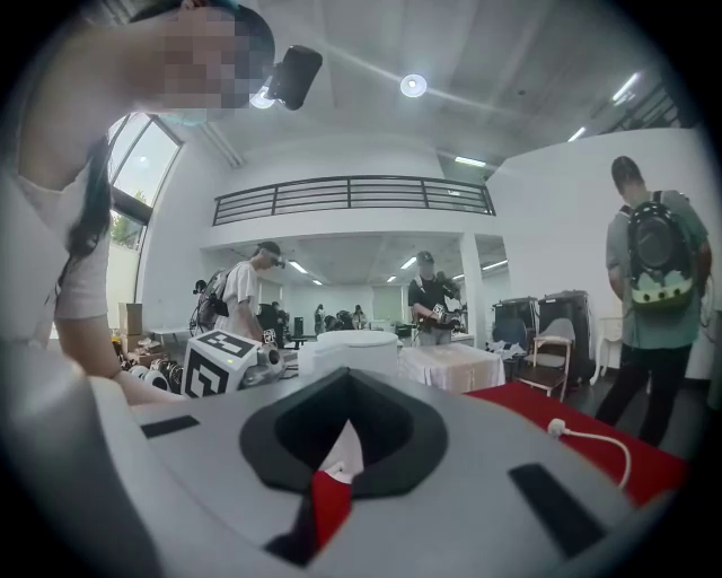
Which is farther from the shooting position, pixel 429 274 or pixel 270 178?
pixel 270 178

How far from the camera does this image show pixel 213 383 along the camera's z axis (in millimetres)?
113

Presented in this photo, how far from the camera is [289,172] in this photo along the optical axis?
2.818 metres

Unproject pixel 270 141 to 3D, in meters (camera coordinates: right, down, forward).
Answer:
(-1.888, -3.136, 2.711)

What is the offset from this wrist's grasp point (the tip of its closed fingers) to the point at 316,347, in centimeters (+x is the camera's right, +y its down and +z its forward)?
(-4.1, 1.3, 7.7)

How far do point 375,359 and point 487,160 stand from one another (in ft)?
17.569

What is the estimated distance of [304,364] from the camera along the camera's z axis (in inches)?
6.88

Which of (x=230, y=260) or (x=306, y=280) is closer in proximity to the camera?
(x=230, y=260)

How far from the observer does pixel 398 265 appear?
180.35 inches

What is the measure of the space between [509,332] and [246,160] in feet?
18.296

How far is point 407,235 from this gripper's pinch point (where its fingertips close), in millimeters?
2934

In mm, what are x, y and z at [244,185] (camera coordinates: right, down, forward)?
(-2352, -2116, 2795)

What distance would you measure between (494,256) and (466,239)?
1985 millimetres

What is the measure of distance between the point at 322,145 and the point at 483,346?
16.223 feet

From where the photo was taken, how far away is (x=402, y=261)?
430.3 centimetres

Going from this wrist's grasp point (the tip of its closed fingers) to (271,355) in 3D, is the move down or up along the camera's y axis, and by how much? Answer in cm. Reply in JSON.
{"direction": "down", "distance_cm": 2.8}

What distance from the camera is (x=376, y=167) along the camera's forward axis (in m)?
2.843

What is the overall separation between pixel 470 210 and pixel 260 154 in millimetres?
4633

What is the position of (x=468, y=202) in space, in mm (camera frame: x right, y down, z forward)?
(2211, -1729, 2862)

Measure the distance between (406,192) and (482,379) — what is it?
9.969 feet

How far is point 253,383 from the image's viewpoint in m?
0.140

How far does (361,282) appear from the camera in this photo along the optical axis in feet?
17.305

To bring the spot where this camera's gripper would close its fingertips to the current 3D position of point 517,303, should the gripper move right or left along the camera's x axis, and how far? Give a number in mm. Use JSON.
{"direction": "right", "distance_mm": 2166}

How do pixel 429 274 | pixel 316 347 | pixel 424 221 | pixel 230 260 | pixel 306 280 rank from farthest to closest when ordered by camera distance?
pixel 306 280 > pixel 230 260 > pixel 424 221 > pixel 429 274 > pixel 316 347

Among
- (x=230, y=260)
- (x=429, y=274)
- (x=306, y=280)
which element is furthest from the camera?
(x=306, y=280)

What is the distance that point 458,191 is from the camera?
2842 mm
